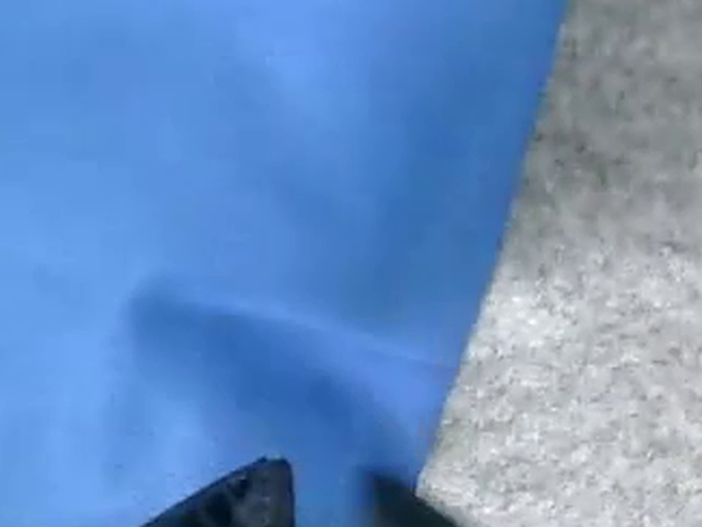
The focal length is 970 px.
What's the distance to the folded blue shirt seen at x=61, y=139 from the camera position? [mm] 151 mm, roughly.
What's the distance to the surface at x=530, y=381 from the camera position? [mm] 172 mm, roughly.
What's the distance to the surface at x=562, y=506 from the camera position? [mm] 181 mm, roughly.
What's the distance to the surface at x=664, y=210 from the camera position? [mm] 160 mm, roughly.
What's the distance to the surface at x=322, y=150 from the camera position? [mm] 150 mm, roughly.
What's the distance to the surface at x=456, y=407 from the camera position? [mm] 174 mm, roughly.
